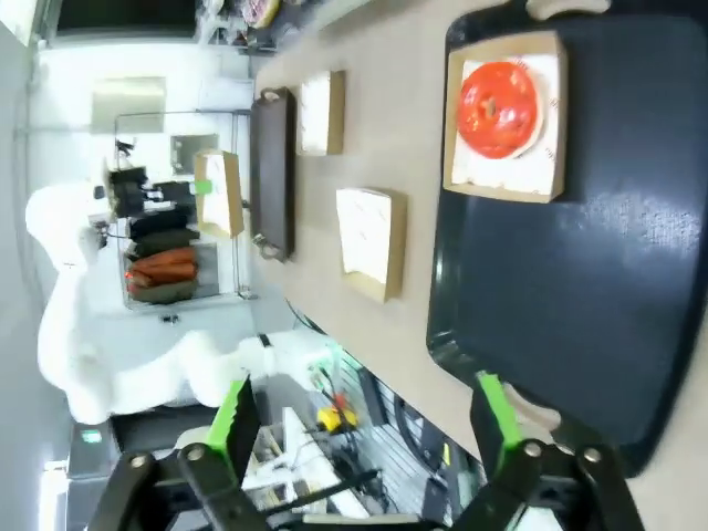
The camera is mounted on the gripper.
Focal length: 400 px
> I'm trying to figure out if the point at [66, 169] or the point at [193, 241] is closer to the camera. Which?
The point at [66, 169]
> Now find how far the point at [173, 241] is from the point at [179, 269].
~0.9 feet
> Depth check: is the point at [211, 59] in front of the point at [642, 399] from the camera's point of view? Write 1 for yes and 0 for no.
0
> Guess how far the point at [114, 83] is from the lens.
~10.0 feet
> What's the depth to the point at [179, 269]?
~12.4 feet
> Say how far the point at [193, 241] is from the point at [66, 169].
~5.1 feet
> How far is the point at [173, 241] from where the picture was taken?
~12.2 feet
